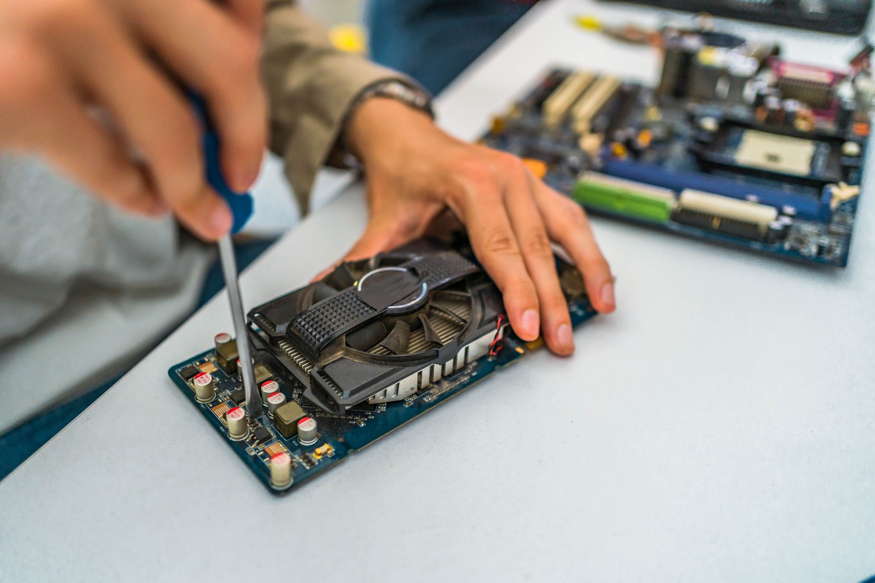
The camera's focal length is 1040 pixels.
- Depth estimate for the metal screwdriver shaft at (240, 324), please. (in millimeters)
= 464
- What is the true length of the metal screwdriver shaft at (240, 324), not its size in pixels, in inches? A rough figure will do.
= 3
